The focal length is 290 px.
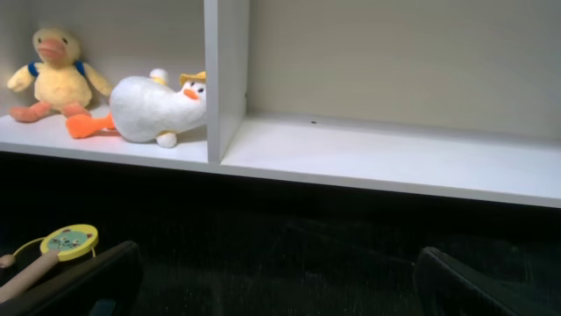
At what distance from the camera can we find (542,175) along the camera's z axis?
13.66 inches

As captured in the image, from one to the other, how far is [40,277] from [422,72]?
51.7cm

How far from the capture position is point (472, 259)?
335 millimetres

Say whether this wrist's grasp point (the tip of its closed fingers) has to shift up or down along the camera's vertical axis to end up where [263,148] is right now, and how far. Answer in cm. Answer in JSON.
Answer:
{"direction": "up", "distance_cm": 4.5}

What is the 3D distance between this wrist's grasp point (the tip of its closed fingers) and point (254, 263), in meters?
0.226

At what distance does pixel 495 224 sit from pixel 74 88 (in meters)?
0.604

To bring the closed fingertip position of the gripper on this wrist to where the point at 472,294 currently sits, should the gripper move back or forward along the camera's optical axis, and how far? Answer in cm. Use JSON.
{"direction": "back", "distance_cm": 2.9}

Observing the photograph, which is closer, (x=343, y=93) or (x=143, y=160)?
(x=143, y=160)

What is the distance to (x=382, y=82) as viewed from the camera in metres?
0.435

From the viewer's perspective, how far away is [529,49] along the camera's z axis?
402mm

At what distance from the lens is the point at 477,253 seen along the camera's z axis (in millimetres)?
343

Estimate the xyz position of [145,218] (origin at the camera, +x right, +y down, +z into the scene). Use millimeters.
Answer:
(-170, 73, 363)

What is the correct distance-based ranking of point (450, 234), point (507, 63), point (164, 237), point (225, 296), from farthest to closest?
1. point (507, 63)
2. point (450, 234)
3. point (164, 237)
4. point (225, 296)

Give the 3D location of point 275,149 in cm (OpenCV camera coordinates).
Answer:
(-0.4, -1.4, 35.4)

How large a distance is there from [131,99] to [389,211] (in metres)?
0.359

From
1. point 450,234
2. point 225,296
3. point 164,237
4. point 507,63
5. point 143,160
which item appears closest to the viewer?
point 225,296

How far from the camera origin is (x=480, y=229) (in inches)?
14.98

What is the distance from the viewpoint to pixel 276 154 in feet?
1.123

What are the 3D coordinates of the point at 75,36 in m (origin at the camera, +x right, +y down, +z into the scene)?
(-0.292, -0.179, 0.409)

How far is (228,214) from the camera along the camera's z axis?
0.377 meters

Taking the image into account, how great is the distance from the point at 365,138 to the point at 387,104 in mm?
84

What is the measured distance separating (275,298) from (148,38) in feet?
1.258

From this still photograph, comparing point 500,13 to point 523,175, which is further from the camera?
point 500,13

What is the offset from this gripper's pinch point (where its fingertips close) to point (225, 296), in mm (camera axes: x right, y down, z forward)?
(-51, 98, 172)

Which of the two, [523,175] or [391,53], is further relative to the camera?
[391,53]

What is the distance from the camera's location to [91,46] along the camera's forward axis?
0.416 m

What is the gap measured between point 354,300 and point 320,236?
3.49 inches
